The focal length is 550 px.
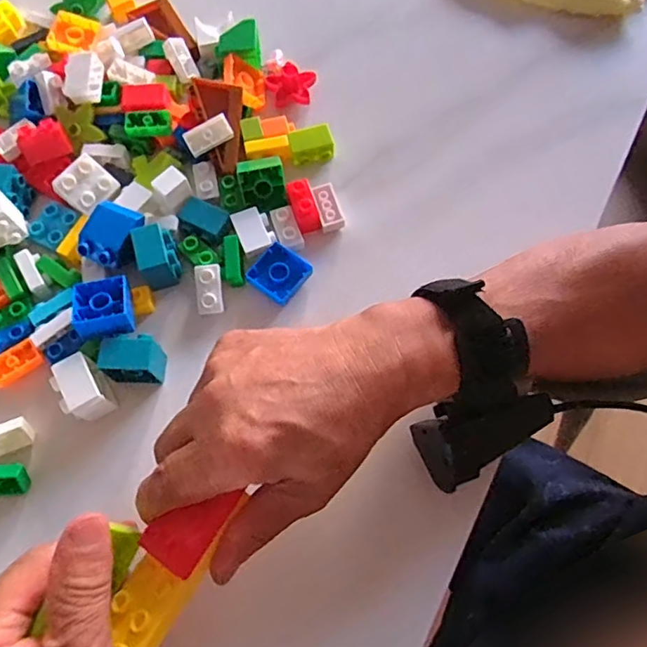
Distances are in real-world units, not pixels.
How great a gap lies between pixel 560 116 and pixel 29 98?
1.327 feet

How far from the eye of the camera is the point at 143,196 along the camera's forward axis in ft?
1.27

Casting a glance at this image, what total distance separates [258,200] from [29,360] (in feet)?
0.60

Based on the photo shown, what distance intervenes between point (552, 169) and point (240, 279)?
25.3 cm

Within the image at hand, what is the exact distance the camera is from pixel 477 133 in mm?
434

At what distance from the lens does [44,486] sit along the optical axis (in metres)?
0.33

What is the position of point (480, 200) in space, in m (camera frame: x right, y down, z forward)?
(0.122, -0.096, 0.431)

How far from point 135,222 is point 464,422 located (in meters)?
0.24

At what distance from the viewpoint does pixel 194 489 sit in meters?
0.25

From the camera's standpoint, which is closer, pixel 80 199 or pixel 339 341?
pixel 339 341

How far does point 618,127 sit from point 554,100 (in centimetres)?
5.2

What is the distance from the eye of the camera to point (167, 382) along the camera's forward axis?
0.35m

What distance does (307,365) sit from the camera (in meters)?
0.26

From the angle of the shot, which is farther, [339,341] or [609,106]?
[609,106]

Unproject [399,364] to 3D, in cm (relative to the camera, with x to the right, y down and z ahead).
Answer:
(3.6, 2.0, 26.7)

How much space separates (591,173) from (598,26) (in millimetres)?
137

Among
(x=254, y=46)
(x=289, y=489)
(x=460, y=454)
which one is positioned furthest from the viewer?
(x=254, y=46)

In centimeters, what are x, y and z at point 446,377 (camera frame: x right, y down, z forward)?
(6.0, 2.6, 27.5)

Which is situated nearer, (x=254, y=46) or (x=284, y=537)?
(x=284, y=537)

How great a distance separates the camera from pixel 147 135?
0.40 metres

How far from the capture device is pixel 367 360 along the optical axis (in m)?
0.27

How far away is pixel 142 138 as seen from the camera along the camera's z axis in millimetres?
403

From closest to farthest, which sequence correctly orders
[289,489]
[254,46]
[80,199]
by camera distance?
[289,489]
[80,199]
[254,46]
